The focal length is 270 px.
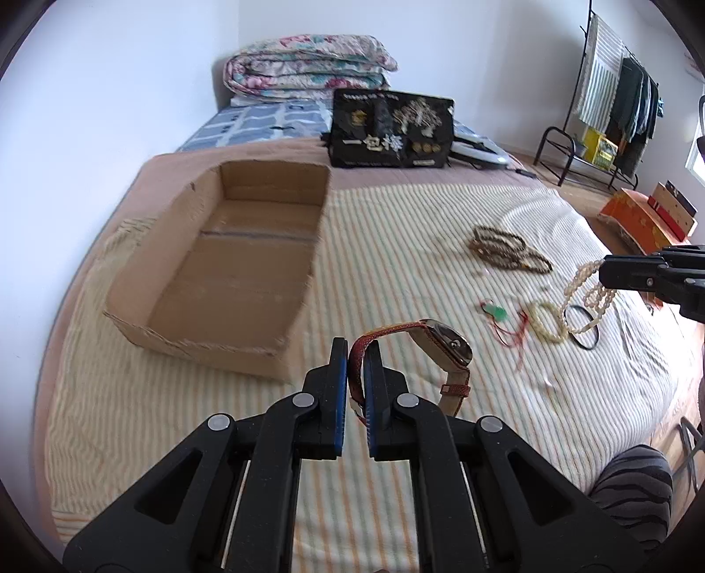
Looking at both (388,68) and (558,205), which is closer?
(558,205)

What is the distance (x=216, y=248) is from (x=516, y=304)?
35.1cm

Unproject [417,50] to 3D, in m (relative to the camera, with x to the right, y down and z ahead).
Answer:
(0.391, -1.375, 1.183)

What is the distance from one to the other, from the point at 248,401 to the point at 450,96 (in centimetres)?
195.4

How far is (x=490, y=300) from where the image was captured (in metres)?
0.270

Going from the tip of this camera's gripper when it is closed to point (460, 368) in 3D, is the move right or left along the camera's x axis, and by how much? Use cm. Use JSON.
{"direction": "right", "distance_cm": 5.1}

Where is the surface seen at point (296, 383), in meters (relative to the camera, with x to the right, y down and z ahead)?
(-0.045, 0.084, 0.201)

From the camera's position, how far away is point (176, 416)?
6.45 inches

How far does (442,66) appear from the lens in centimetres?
127.1

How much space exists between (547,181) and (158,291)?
6.805 feet

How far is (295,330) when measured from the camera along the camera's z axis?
0.542 ft

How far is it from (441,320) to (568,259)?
28.6cm

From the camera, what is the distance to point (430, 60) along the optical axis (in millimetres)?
1236

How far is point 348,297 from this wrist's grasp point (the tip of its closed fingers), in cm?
13.1

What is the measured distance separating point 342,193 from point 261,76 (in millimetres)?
913

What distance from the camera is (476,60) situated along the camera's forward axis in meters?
1.223

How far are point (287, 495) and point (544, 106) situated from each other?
253.0 cm

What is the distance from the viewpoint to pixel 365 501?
0.464 ft

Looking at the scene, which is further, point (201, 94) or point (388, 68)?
point (388, 68)

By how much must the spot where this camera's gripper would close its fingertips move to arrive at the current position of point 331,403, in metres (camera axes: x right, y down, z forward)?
(-0.007, 0.005, -0.051)

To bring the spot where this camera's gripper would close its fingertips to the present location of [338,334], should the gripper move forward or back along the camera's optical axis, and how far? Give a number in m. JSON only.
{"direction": "forward", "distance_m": 0.103}

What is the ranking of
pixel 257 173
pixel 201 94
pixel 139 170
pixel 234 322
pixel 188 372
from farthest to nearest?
pixel 201 94 → pixel 139 170 → pixel 257 173 → pixel 234 322 → pixel 188 372

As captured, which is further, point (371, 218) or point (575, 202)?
point (575, 202)

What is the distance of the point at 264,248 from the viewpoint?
29.1 cm

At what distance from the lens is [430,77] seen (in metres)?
1.329

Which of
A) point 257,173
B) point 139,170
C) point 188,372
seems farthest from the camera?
point 139,170

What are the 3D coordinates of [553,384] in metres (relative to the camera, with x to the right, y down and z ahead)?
(0.200, 0.107, 0.202)
